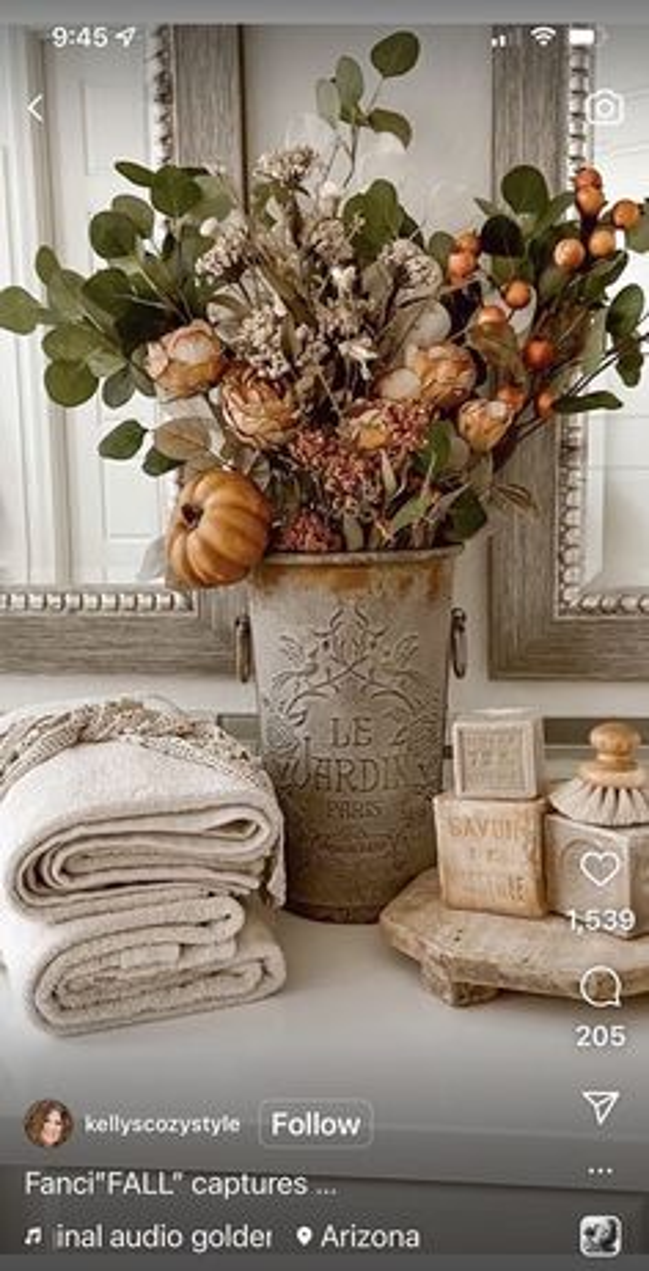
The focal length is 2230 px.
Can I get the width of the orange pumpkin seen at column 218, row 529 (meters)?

0.09

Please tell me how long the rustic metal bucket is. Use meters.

0.29

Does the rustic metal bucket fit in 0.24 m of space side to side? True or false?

true

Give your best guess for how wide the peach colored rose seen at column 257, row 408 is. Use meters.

0.07

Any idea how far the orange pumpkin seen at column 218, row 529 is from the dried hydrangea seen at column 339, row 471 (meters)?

0.10

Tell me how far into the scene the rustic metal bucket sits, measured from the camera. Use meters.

1.76

